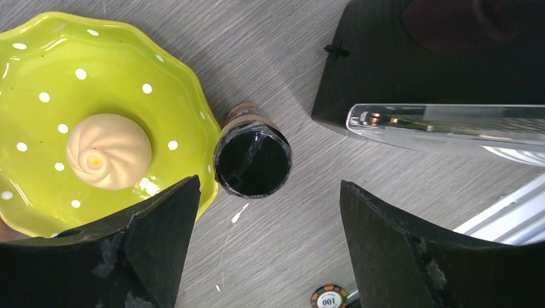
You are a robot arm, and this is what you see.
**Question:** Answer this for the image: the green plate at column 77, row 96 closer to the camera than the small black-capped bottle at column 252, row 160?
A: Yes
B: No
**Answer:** B: No

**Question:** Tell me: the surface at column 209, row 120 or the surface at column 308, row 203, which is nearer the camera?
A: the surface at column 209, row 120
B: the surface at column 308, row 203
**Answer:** A: the surface at column 209, row 120

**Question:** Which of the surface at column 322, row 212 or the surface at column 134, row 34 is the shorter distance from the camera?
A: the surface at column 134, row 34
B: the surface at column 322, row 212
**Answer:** A: the surface at column 134, row 34

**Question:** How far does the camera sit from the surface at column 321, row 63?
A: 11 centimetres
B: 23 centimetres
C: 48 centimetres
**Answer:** B: 23 centimetres

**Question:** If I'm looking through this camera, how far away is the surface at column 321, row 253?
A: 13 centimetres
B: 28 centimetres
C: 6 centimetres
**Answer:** B: 28 centimetres

